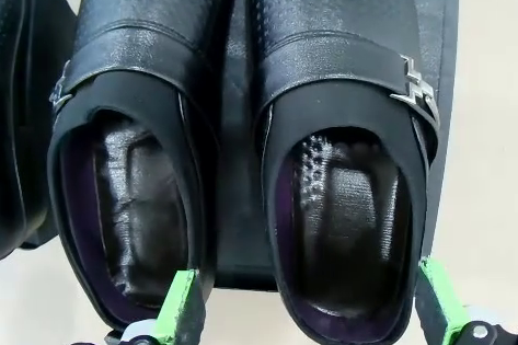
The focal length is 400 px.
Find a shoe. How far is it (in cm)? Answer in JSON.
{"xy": [347, 119], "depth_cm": 13.8}
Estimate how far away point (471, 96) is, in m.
0.319
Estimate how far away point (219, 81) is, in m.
0.182
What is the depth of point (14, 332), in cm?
29.5
